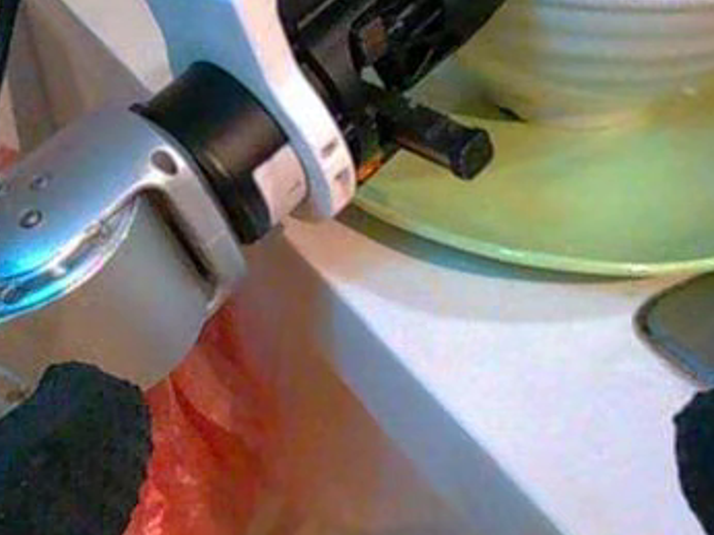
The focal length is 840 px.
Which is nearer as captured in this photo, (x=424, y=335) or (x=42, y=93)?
(x=424, y=335)

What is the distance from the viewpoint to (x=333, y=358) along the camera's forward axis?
0.282 meters

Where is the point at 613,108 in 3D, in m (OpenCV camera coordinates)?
(0.094, -0.058, 0.308)

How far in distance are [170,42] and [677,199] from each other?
6.80 inches

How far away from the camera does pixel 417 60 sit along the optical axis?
9.40 inches

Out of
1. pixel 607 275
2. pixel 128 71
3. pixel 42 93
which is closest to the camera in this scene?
pixel 607 275

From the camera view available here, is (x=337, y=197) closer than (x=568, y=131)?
Yes

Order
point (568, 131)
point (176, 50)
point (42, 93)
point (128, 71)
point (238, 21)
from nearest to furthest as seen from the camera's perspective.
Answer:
point (238, 21) < point (176, 50) < point (568, 131) < point (128, 71) < point (42, 93)

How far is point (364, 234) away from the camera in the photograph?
283 mm

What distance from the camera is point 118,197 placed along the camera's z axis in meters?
0.190

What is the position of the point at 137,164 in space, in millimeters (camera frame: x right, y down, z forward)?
(-51, -24, 195)

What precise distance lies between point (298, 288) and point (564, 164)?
10.8cm

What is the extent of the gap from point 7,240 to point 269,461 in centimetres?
27.2

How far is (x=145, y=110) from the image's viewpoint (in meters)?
0.215

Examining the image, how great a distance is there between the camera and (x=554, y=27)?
10.69 inches

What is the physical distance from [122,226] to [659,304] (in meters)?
0.156

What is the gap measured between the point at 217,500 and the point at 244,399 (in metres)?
0.060

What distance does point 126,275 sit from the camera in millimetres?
191

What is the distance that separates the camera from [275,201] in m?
0.216

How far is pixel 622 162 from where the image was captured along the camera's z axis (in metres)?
0.307

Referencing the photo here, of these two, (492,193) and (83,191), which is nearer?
(83,191)

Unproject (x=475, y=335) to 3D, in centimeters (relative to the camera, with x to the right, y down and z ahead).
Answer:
(3.4, 2.0, 24.2)

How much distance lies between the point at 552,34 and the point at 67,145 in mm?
158
